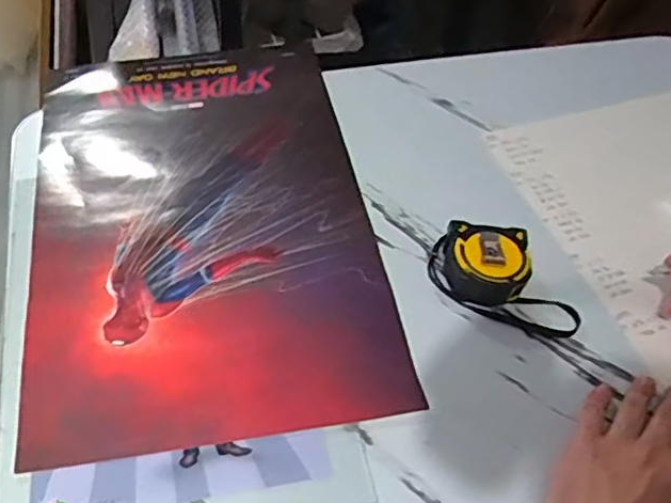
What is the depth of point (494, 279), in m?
0.510
